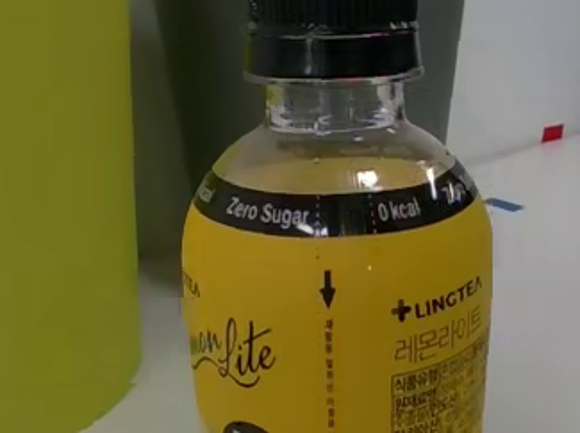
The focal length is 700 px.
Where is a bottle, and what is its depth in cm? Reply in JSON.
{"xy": [336, 294], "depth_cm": 11.6}
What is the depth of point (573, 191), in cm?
67.5
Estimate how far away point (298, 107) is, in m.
0.123
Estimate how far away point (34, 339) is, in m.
0.299
